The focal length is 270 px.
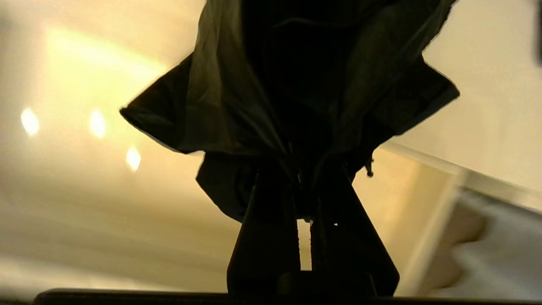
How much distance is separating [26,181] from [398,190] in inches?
18.78

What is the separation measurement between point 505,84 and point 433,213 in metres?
0.190

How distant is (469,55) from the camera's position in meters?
0.238

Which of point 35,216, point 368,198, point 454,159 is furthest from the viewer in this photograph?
point 368,198

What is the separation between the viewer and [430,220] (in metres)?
0.374

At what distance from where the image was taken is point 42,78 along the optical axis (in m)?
0.286

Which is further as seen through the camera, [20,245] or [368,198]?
[368,198]

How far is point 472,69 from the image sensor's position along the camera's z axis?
24.1 centimetres

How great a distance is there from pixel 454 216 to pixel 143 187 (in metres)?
0.406

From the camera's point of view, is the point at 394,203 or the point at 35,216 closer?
the point at 35,216

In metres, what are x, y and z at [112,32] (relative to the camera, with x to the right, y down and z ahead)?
(-0.172, -0.131, 0.289)

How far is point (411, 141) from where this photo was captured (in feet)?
0.799

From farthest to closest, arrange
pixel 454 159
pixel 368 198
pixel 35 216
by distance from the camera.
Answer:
pixel 368 198 → pixel 35 216 → pixel 454 159

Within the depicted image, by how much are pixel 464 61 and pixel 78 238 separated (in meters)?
0.433

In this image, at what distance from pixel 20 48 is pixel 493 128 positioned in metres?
0.480

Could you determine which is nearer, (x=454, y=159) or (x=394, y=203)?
(x=454, y=159)

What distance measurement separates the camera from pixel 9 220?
11.80 inches

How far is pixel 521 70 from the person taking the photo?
0.825 feet

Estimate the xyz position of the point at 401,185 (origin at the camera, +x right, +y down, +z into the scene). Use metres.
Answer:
(0.192, 0.046, 0.404)

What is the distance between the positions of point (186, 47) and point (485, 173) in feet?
1.121

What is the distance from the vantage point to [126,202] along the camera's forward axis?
326mm

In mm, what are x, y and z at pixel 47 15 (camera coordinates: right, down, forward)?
(-232, -143, 276)

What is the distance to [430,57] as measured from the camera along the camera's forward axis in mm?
232
